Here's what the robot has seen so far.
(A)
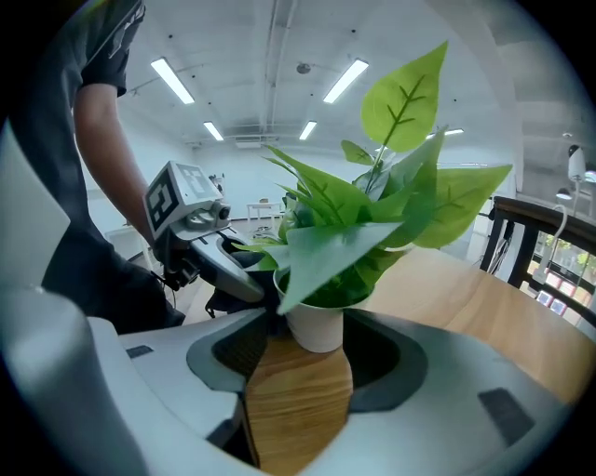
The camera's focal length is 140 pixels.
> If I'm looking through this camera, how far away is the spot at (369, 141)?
It's roughly 433.1 cm from the lens.
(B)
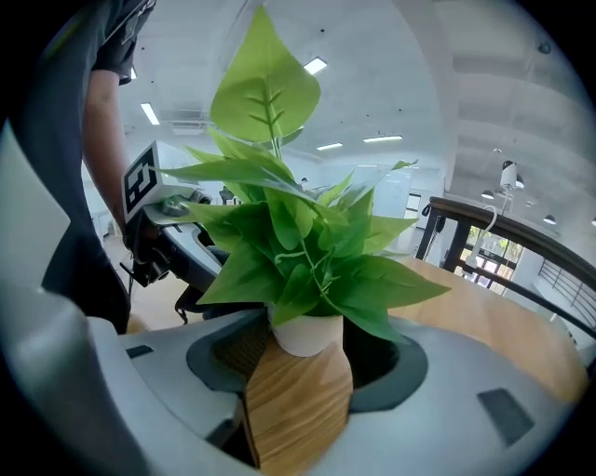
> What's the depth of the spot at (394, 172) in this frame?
It's about 398.5 cm away.
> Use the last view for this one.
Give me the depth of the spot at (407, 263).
Roughly 45.1 cm from the viewpoint.
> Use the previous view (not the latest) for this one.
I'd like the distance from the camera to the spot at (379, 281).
It's about 30.0 cm away.
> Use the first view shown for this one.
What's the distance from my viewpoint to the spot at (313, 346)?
14.7 cm from the camera.
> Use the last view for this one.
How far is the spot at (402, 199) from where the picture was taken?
Roughly 396.4 cm.
